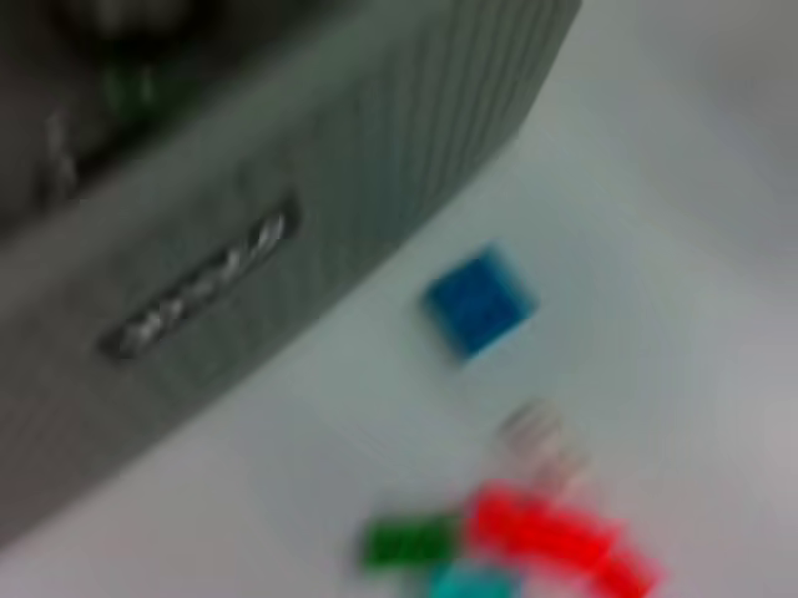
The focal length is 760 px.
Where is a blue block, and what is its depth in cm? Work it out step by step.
Position in the image: (479, 300)
Edges: (439, 330), (514, 276)
Span in the image = sqrt((514 - 439)**2 + (330 - 276)**2) = 92 px
Real span ~ 3.6 cm
Depth = focal length * real span / span in the image = 760 * 3.6 / 92 = 29.7 cm
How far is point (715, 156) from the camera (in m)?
0.32
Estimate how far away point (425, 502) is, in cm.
27.3
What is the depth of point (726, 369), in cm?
29.4
